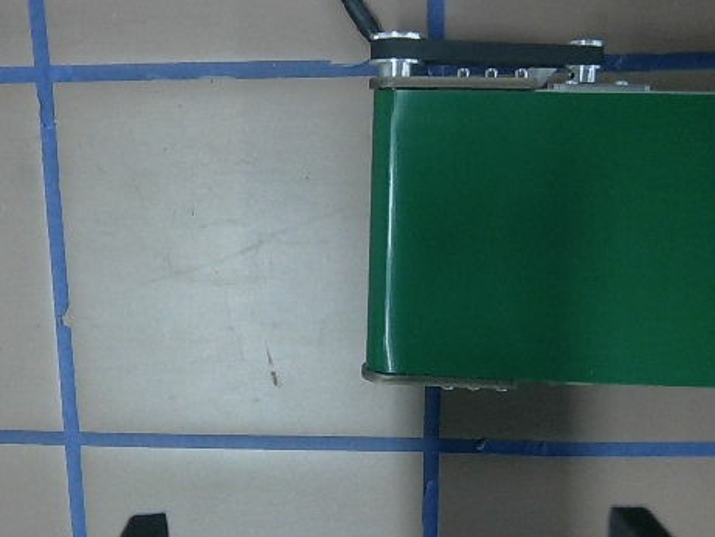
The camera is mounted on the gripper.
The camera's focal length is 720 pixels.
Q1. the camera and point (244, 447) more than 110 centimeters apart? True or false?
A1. false

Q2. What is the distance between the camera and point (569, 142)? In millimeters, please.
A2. ~363 millimeters

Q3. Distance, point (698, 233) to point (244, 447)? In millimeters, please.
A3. ~302 millimeters

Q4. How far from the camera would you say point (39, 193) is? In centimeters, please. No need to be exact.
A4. ~45 centimeters

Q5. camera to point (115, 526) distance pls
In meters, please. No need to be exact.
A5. ~0.49 meters

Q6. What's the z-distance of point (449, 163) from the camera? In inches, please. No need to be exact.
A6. ~14 inches

